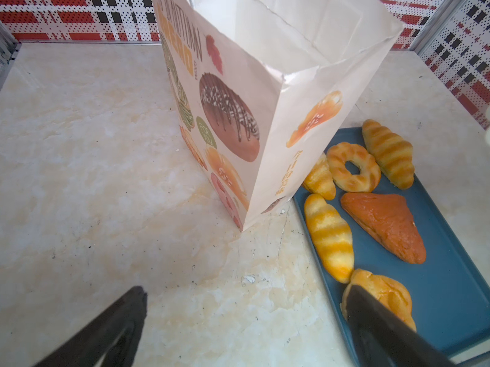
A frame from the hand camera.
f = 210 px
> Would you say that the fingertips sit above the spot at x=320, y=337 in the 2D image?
Yes
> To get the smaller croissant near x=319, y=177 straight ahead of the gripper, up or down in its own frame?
Down
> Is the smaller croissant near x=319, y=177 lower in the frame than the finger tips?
No
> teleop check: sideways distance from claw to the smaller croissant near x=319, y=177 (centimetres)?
Right: 13.0 cm
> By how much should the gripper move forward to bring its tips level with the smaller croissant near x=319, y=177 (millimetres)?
256 mm
